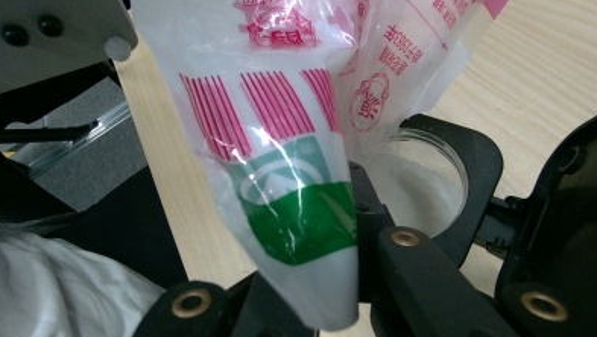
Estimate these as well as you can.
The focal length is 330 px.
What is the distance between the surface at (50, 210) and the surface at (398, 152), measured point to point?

Approximately 535mm.

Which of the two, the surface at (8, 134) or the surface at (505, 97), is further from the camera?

The surface at (8, 134).

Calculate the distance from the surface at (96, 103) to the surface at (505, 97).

Approximately 1503mm.

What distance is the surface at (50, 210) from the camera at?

Approximately 490mm.

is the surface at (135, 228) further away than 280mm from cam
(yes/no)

Yes.

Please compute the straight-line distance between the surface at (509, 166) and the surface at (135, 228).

Approximately 390mm.

